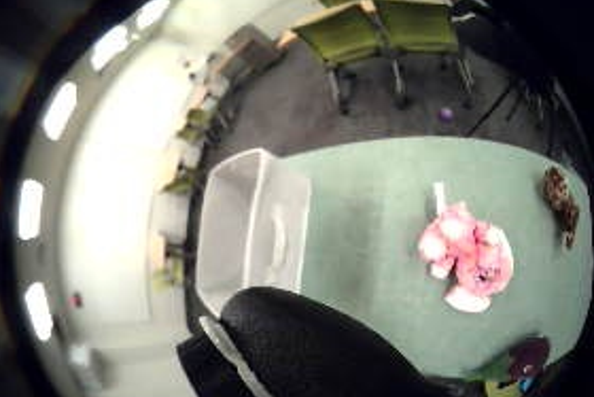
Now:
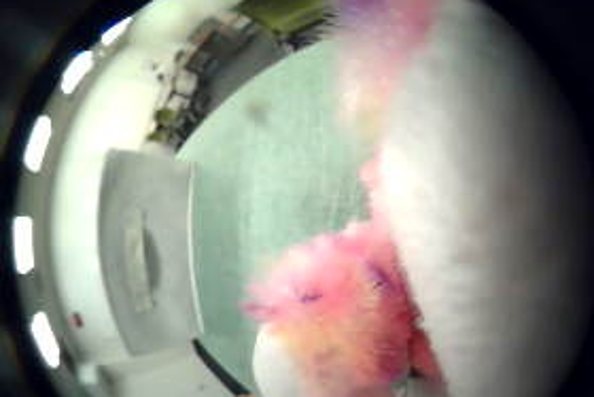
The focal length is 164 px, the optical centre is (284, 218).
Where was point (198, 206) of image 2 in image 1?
[311, 212]
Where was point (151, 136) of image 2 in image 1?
[180, 134]
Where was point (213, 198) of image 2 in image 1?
[331, 209]
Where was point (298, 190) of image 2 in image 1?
[398, 213]
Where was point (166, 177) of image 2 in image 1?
[296, 188]
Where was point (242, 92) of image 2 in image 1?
[357, 146]
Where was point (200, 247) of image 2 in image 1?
[311, 240]
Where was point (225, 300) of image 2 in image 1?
[336, 273]
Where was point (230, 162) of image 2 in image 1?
[350, 190]
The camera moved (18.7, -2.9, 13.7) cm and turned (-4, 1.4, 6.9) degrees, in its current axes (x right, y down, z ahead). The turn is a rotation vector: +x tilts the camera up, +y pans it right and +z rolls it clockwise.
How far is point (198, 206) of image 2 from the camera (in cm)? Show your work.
Match in image 1: (311, 212)
Lens distortion: too large to triangulate
Estimated depth ≈ 24.4 cm
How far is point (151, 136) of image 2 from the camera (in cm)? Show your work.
Match in image 1: (180, 134)
Lens distortion: too large to triangulate
Estimated depth ≈ 217.5 cm
